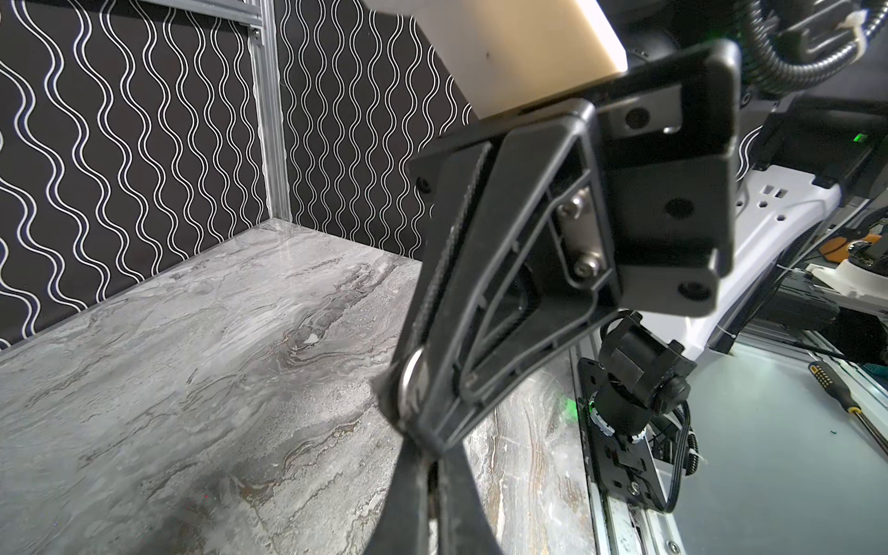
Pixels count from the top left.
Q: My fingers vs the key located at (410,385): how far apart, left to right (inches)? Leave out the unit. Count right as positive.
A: -0.2
